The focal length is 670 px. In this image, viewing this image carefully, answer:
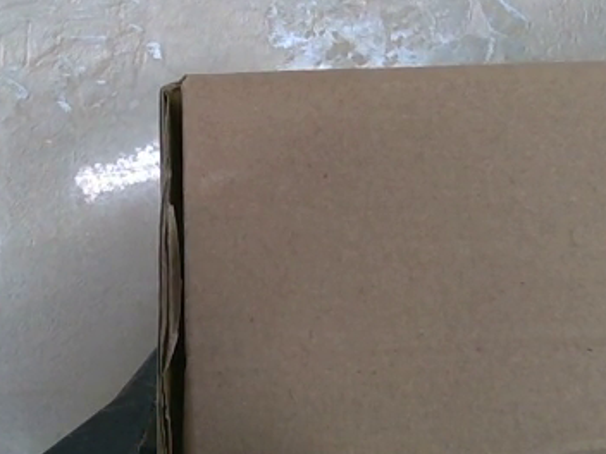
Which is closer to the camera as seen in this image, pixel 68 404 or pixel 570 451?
pixel 570 451

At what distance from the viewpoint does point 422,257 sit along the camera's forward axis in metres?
0.09

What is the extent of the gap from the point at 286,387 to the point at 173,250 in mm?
24

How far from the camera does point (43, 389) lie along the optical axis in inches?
6.97

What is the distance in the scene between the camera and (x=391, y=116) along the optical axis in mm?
98

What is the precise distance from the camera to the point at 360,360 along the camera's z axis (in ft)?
0.27

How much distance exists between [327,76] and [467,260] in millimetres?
34

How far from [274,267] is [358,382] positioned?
0.02m

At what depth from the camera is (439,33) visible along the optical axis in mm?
218

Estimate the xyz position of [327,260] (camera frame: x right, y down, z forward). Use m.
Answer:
(0.003, 0.004, 0.088)

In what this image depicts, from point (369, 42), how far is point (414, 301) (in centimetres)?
14.1

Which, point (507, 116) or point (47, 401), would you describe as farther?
point (47, 401)

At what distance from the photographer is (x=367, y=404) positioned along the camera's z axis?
8.0cm

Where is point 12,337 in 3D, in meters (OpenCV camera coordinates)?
(-0.079, 0.030, 0.175)

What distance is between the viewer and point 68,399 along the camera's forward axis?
0.18 m

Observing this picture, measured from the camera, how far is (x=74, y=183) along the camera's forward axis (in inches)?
7.17

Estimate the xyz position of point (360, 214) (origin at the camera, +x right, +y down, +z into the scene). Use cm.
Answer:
(0.7, -0.2, 9.1)

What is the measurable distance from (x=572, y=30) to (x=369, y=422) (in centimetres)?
19.5

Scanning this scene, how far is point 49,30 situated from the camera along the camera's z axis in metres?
0.18

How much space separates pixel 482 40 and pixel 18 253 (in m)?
0.16

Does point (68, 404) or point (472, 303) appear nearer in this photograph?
point (472, 303)
